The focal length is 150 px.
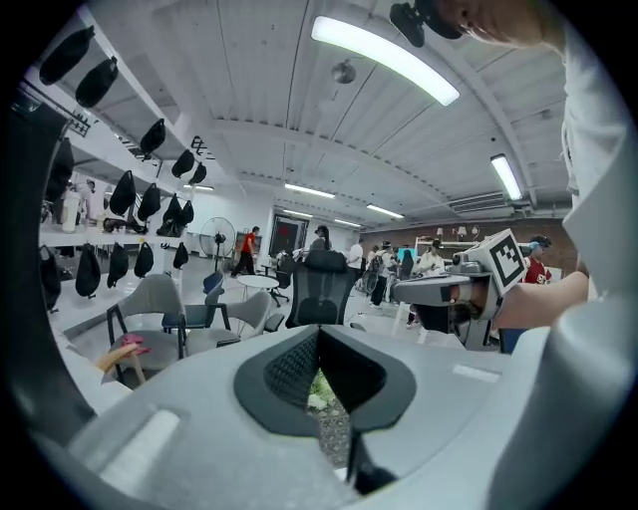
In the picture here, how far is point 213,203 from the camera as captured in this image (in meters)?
4.180

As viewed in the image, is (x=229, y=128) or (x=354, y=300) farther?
(x=354, y=300)

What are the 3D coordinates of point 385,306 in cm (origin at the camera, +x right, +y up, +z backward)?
(170.6, -138.6, -350.8)

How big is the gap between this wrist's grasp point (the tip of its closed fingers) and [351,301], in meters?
3.745

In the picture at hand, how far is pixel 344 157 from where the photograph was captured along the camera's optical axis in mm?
2257

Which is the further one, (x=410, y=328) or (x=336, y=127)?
(x=410, y=328)

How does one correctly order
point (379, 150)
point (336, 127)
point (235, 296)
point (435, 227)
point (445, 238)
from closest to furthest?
1. point (336, 127)
2. point (379, 150)
3. point (235, 296)
4. point (445, 238)
5. point (435, 227)

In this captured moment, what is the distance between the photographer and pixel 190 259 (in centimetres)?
398.0

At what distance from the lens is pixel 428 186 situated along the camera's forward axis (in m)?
2.697

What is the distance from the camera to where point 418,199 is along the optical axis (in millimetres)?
3468

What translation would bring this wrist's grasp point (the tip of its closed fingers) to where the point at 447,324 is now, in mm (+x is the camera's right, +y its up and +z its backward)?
(191, -59, -66)

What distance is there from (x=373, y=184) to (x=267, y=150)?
8.209 ft

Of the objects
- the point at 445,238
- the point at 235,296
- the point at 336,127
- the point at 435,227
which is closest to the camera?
the point at 336,127

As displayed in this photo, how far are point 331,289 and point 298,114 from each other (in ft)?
7.525

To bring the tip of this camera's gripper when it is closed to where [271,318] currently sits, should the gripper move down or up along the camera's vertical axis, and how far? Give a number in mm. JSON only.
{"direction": "down", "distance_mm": 392}

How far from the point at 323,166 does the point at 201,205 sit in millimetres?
4085

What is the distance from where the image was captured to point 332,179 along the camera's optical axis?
3.518 meters

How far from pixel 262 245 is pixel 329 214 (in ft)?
7.747

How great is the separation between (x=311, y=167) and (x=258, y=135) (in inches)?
57.95

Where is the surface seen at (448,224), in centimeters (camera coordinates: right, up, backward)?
(381.6, 80.5, -357.0)

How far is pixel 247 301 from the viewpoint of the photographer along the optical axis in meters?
1.050

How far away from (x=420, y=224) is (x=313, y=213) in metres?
3.494

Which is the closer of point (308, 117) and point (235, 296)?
point (308, 117)

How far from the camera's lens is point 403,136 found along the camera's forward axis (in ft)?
5.508

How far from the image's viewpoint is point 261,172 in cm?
363.1

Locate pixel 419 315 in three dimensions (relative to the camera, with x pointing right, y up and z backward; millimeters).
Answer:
(161, -102, -203)

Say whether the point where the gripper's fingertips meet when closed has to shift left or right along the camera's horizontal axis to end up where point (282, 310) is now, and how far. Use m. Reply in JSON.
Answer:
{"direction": "left", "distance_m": 0.631}
